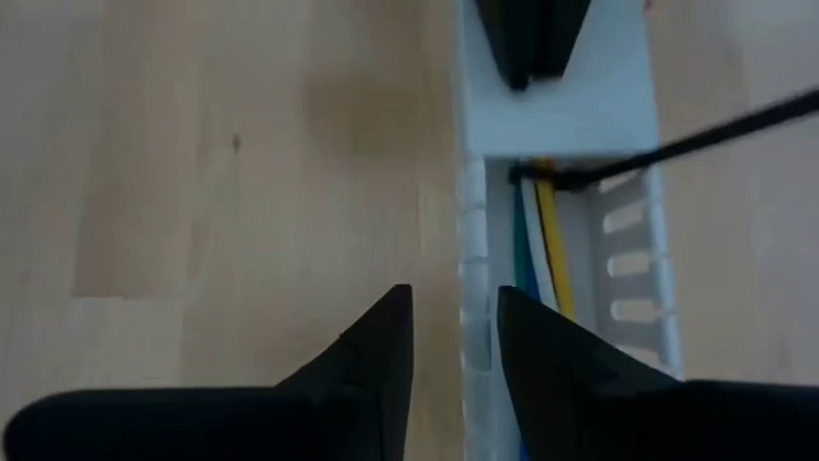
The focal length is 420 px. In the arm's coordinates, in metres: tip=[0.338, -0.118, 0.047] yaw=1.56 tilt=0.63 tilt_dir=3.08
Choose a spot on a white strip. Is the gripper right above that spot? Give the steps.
White strip: at (527, 186)
Where the gripper would land: (438, 314)
Offset right in the picture: about 0.027 m
Offset up in the picture: about 0.038 m
Picture right, in the arm's axes = (cos(yaw), sin(yaw)) = (cos(1.56), sin(1.56)) = (0.011, 1.000)
Picture up, in the arm's axes = (-sin(yaw), cos(yaw)) = (-1.000, 0.011)
Move = offset right * picture right + offset up * picture up = 0.027 * (0.011, 1.000) + 0.038 * (-1.000, 0.011) = (-0.038, 0.027) m
Target = tip + move = (0.338, -0.118) + (-0.038, 0.027) = (0.300, -0.091) m
Distance to move = sqrt((-0.038)^2 + 0.027^2) = 0.047 m
Lined up (within 0.02 m)? 0.047 >= 0.02, so no
